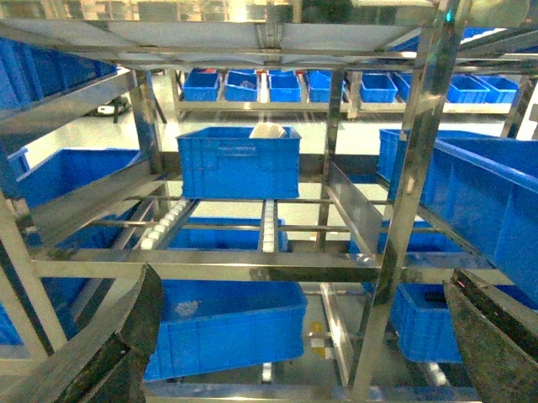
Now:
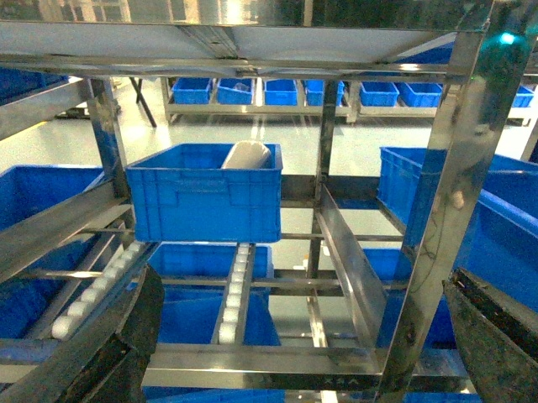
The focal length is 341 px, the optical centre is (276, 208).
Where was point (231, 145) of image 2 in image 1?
[251, 128]
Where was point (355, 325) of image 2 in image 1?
[360, 251]
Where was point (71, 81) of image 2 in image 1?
[120, 73]
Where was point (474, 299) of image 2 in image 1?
on the gripper
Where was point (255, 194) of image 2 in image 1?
[279, 158]
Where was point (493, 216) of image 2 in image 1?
[461, 163]
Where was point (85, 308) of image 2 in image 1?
[158, 236]
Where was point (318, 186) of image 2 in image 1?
[326, 163]
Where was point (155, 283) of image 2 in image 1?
on the gripper
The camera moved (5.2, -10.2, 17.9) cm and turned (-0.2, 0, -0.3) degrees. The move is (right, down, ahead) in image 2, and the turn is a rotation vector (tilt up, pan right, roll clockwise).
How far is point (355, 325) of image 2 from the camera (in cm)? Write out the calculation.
In image 1: (360, 251)
Lens distortion: small
With the camera's turn undone = (360, 251) rotated by (0.2, 0, 0.3) degrees = (360, 250)
Disparity in y = 250 - 325 = -75 px
Pixels from centre = 250 - 208 = 42 px
Depth = (focal length × move down - pixels from centre × move ahead) / disparity = (341 × (-10.2) - 42 × 17.9) / (-75) = (-3478.2 - 751.8) / (-75) = -4230 / (-75) = 56.4 cm
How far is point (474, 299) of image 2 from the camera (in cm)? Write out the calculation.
In image 1: it moves with the camera, so can't triangulate
Estimated depth ≈ 8.6 cm
